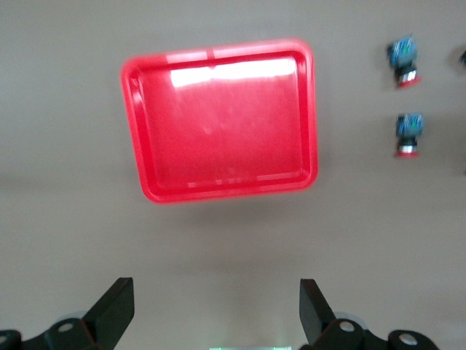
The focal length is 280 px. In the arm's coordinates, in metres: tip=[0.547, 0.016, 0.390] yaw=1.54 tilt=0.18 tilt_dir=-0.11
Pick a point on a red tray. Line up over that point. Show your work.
Red tray: pixel (222, 120)
Spot straight below the gripper: (232, 156)
Error right in the picture ≈ -0.018 m
Error up in the picture ≈ 0.068 m
Picture right, in the arm's axes = (cos(yaw), sin(yaw)) = (cos(1.54), sin(1.54)) = (0.031, 1.000)
Picture up, in the arm's axes = (-sin(yaw), cos(yaw)) = (-1.000, 0.031)
Move = error right × picture right + error up × picture up = -0.018 × (0.031, 1.000) + 0.068 × (-1.000, 0.031) = (-0.069, -0.016) m
Target = tip + move = (0.547, 0.016) + (-0.069, -0.016) = (0.478, 0.000) m
Length of the move = √((-0.069)² + (-0.016)²) = 0.071 m
Lined up already (within 0.02 m)? 0.071 ≥ 0.02, so no
